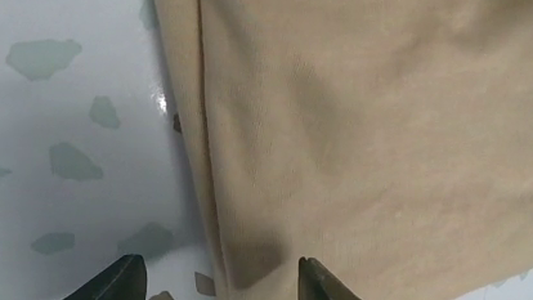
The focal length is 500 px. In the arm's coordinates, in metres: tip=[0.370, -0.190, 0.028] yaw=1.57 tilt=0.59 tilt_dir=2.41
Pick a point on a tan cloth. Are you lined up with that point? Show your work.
Tan cloth: at (410, 50)
Where the gripper would land: (207, 249)
Gap right in the picture ≈ 0.059 m
Gap up in the picture ≈ 0.060 m
Picture right, in the arm's axes = (cos(yaw), sin(yaw)) = (cos(1.57), sin(1.57)) = (0.001, 1.000)
Picture up, in the arm's axes = (-sin(yaw), cos(yaw)) = (-1.000, 0.001)
Move = gap right × picture right + gap up × picture up = 0.059 × (0.001, 1.000) + 0.060 × (-1.000, 0.001) = (-0.060, 0.059) m
Goal = tip + move = (0.370, -0.190) + (-0.060, 0.059) = (0.310, -0.131) m
Length of the move = √((-0.060)² + 0.059²) = 0.084 m
Lined up (within 0.02 m)? 0.084 ≥ 0.02, so no
